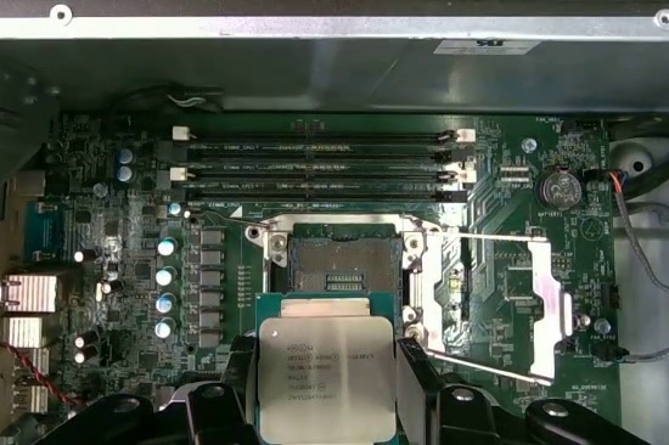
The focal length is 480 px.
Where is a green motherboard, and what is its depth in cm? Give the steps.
Location: (152, 195)
Endpoints: (26, 255), (613, 270)
Size in the image = sqrt((613 - 26)^2 + (270 - 255)^2) = 587 px
True size ≈ 30.5 cm
Distance = focal length * true size / size in the image = 480 * 30.5 / 587 = 24.9 cm
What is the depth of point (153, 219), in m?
0.253
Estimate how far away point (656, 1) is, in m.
0.109
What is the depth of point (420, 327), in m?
0.242
